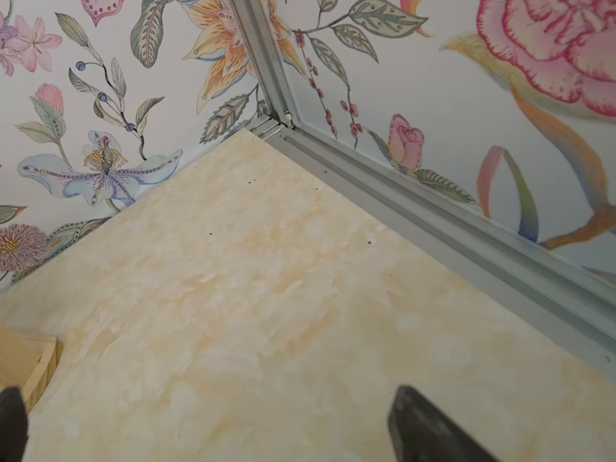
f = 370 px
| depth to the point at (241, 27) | 53.3 cm. |
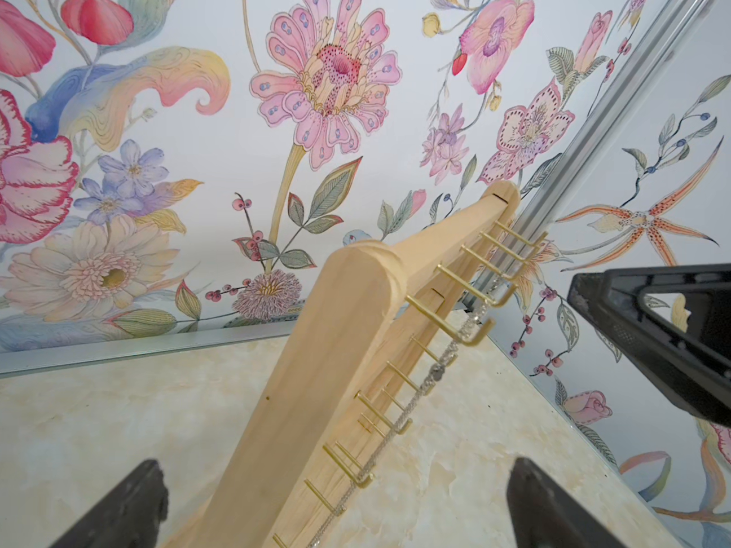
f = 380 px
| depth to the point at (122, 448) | 29.8 cm. |
